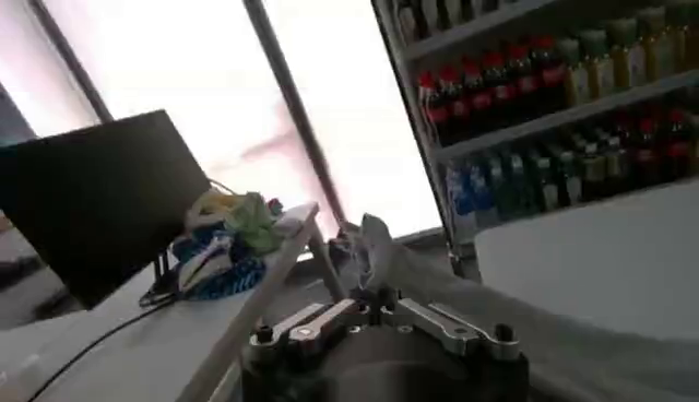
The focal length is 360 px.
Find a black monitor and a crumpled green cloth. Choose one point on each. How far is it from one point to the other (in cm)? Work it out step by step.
Black monitor: at (99, 207), depth ≈ 72.5 cm
Crumpled green cloth: at (246, 220), depth ≈ 87.7 cm
Gap across the image ≈ 25.7 cm
Depth gap = 87.7 - 72.5 = 15.2 cm
Distance = √(gap across the image² + depth gap²) = √(25.7² + 15.2²) = 29.9 cm
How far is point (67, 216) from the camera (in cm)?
66.0
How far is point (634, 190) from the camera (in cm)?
117.1
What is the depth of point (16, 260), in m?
1.989
